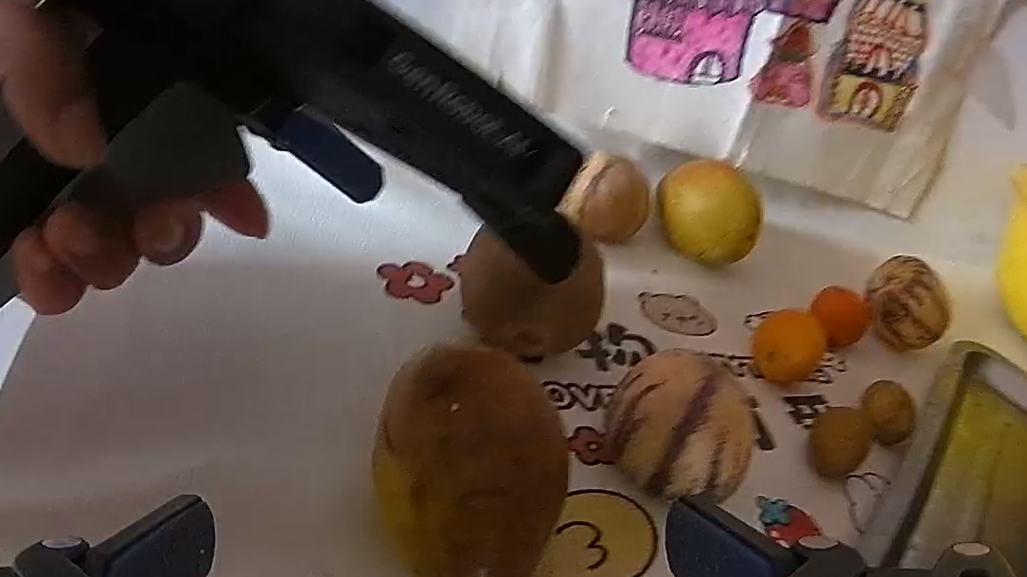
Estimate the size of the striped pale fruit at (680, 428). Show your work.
Real span: about 4.8 cm
Edges: (661, 498), (702, 352)
Span in the image = sqrt((702 - 661)^2 + (498 - 352)^2) = 152 px
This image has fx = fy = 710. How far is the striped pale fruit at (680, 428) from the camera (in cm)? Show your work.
Depth = focal length * real span / span in the image = 710 * 4.8 / 152 = 22.4 cm
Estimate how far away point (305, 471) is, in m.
0.209
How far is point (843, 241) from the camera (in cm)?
43.9
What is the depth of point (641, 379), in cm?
21.9
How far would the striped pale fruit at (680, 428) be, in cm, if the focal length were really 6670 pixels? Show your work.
Depth = focal length * real span / span in the image = 6670 * 4.8 / 152 = 210.6 cm
